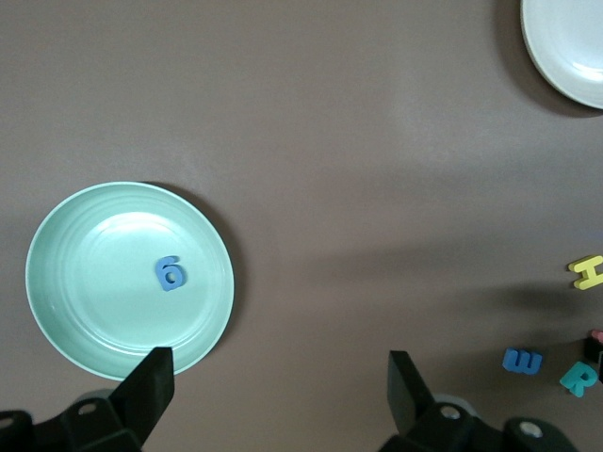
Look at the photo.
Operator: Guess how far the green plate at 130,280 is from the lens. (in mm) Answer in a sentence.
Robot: The green plate at 130,280 has a depth from the camera of 369mm.
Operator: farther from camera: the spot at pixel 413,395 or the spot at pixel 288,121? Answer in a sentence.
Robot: In this photo, of the spot at pixel 413,395 and the spot at pixel 288,121, the more distant one is the spot at pixel 288,121.
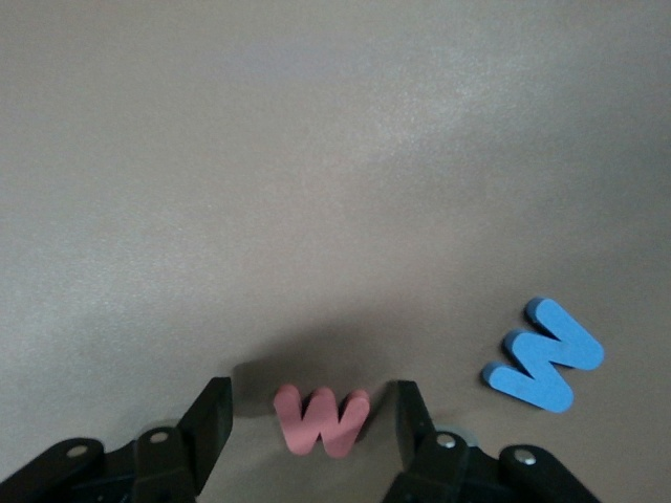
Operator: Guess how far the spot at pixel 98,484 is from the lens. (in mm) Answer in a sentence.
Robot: The spot at pixel 98,484 has a depth from the camera of 101mm.
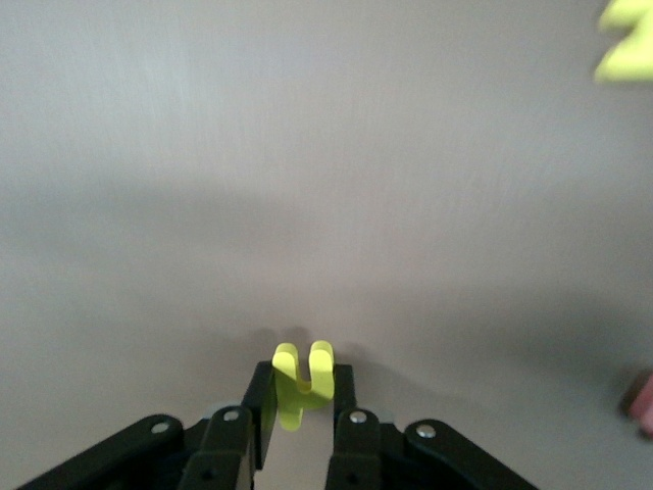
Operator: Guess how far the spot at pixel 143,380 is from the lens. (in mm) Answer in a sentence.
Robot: The spot at pixel 143,380 has a depth from the camera of 184mm.
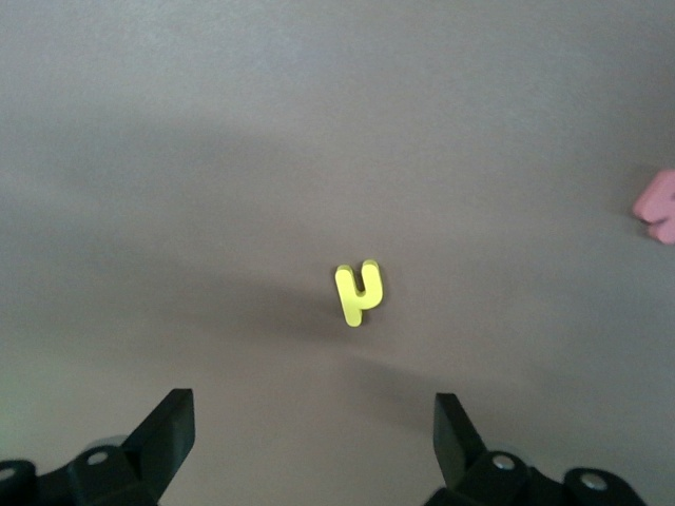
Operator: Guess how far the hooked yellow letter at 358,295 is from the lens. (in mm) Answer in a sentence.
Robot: The hooked yellow letter at 358,295 has a depth from the camera of 221mm.
